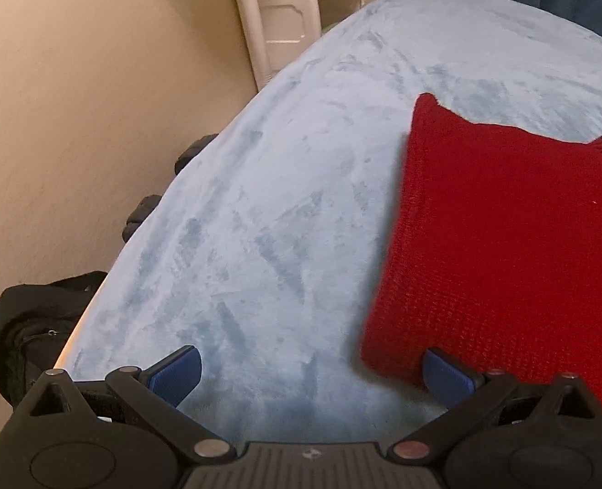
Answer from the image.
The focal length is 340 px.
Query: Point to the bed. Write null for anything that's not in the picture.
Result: (277, 217)
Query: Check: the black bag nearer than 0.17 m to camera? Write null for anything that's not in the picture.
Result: No
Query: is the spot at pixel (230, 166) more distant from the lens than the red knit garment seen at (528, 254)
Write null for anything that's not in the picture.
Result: Yes
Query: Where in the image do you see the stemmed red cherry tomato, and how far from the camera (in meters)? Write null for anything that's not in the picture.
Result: null
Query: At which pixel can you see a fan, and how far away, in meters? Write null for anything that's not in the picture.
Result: null
